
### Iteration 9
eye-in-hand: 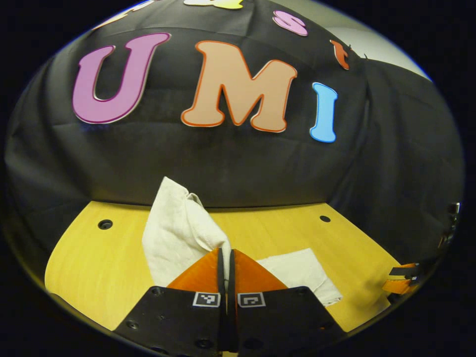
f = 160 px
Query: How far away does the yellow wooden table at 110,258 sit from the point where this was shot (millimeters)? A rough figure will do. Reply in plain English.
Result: The camera sees the yellow wooden table at 110,258 at a depth of 242 millimeters.
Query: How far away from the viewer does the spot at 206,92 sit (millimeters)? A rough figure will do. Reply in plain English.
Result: The spot at 206,92 sits 341 millimeters from the camera.
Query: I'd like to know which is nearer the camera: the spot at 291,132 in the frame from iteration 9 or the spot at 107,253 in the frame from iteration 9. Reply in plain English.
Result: Between the spot at 107,253 in the frame from iteration 9 and the spot at 291,132 in the frame from iteration 9, the nearer to the camera turns out to be the spot at 107,253 in the frame from iteration 9.
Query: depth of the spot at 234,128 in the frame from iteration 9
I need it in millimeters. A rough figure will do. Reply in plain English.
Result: In camera coordinates, the spot at 234,128 in the frame from iteration 9 has a depth of 420 millimeters.

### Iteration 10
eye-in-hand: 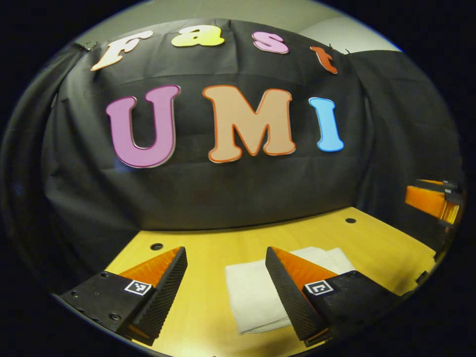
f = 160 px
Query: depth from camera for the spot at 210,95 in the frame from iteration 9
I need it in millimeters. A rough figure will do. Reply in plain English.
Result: Along the camera's viewing axis, the spot at 210,95 in the frame from iteration 9 is 350 millimeters out.
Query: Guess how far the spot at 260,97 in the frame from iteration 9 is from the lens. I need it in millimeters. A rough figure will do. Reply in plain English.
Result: The distance between the lens and the spot at 260,97 in the frame from iteration 9 is 392 millimeters.
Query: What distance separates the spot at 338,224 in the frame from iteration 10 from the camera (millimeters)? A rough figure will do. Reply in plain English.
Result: Along the camera's viewing axis, the spot at 338,224 in the frame from iteration 10 is 555 millimeters out.
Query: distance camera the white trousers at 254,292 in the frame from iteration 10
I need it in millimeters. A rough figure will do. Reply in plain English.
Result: From the lens, the white trousers at 254,292 in the frame from iteration 10 is about 285 millimeters away.
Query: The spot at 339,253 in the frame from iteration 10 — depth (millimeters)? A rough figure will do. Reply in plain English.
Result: The distance between the lens and the spot at 339,253 in the frame from iteration 10 is 373 millimeters.
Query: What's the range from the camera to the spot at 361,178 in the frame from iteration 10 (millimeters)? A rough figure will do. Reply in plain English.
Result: Seen from the camera, the spot at 361,178 in the frame from iteration 10 lies at a depth of 699 millimeters.
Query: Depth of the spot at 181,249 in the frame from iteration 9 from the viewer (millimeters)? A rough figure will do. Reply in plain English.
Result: The depth of the spot at 181,249 in the frame from iteration 9 is 165 millimeters.
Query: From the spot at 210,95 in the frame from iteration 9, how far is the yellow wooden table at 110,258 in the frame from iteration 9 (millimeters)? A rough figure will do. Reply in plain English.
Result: The actual distance between the spot at 210,95 in the frame from iteration 9 and the yellow wooden table at 110,258 in the frame from iteration 9 is close to 528 millimeters.
